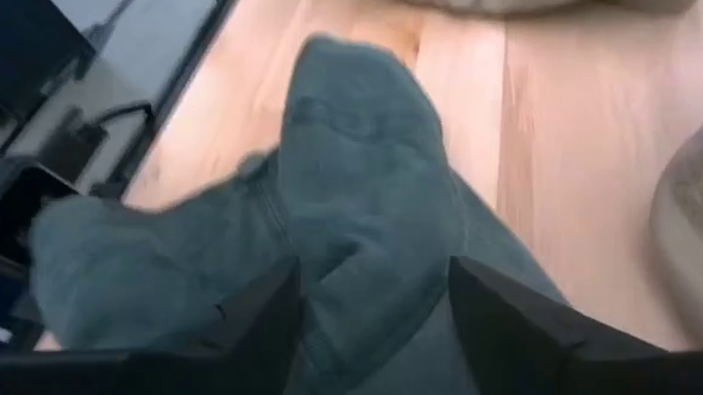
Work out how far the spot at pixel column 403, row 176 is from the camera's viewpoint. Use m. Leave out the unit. 0.141
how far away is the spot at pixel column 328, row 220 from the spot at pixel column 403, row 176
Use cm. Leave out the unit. 3.3
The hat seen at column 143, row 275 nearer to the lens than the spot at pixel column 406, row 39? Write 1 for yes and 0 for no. 1
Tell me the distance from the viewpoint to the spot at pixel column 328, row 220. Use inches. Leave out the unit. 5.1
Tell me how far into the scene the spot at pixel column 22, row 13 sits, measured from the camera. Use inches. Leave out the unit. 64.0
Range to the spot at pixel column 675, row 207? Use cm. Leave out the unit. 12.8
